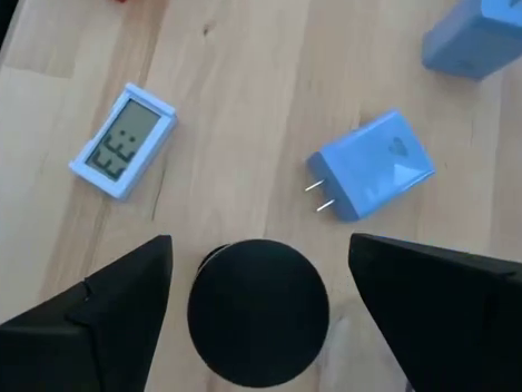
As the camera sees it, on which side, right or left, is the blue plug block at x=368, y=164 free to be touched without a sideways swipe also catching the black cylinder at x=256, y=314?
Right
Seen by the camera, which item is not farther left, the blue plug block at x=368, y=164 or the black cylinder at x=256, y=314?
The blue plug block
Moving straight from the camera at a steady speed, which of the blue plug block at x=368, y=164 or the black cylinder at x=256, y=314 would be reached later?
The blue plug block
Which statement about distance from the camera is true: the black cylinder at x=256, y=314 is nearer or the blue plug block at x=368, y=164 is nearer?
The black cylinder is nearer
